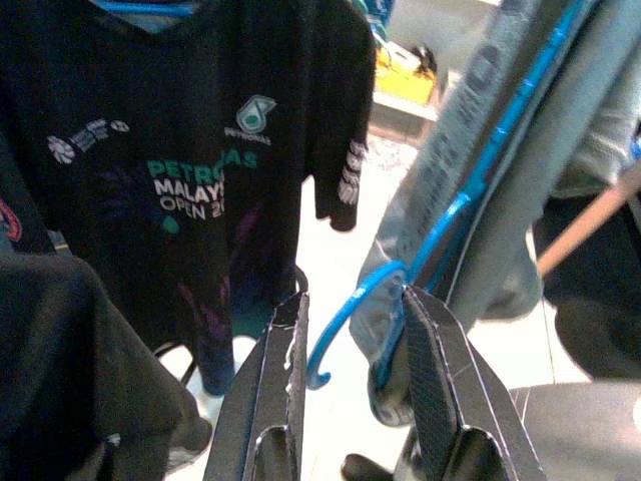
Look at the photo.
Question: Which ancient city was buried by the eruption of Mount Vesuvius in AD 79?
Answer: Pompeii was buried by that eruption.

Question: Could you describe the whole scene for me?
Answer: Several garments hang in a room with a pale floor, including a dark T-shirt with sports event lettering on the left and greyish fabric on the right. A black gripper extends from the bottom with its fingers around a bright blue hanger. Something yellow sits in the background near the top.

Question: Tell me how far into the scene the black printed T-shirt seen at (x=191, y=170) sits, measured from the camera. A rough figure will do.
Answer: About 43 cm

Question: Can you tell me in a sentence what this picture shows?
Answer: A two-fingered black gripper reaches toward a blue hanger, with a dark printed T-shirt and other clothes hanging nearby.

Question: Find the real distance, not the image one, between the surface at (x=209, y=206) and the black printed T-shirt seen at (x=191, y=170). A rough figure will do.
Answer: About 5 cm

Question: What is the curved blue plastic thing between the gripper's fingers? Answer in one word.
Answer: Hanger

